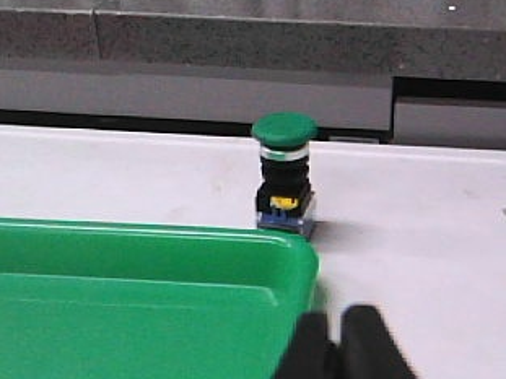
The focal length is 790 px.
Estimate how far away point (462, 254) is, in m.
0.471
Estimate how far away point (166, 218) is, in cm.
51.2
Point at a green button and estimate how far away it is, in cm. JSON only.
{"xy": [288, 129], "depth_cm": 45.5}
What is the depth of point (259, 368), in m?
0.384
